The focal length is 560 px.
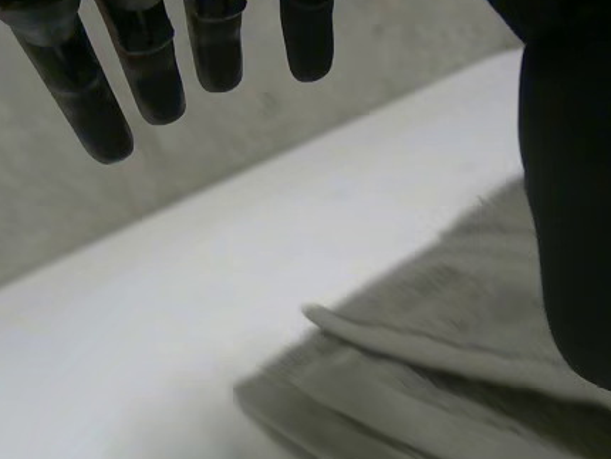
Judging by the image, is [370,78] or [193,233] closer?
[193,233]

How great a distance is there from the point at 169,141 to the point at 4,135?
17.8 cm

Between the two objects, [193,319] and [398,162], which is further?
[398,162]

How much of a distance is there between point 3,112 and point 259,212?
11.38 inches

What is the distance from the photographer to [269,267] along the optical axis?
496mm

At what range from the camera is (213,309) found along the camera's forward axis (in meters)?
0.459

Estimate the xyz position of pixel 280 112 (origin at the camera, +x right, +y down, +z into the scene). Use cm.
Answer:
(-3.3, -15.6, 77.0)

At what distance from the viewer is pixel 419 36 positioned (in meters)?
0.864

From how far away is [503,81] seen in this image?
2.628ft

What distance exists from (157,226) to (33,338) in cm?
20.6

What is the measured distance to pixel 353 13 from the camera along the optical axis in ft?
2.632

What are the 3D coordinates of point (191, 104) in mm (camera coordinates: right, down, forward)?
(-141, -153, 709)

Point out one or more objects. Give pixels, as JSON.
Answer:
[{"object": "towel", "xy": [550, 401]}]

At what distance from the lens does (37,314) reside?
543 mm

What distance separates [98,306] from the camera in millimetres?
521

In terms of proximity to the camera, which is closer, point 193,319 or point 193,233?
point 193,319

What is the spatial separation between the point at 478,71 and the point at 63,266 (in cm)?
65.7

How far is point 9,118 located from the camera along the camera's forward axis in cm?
61.5
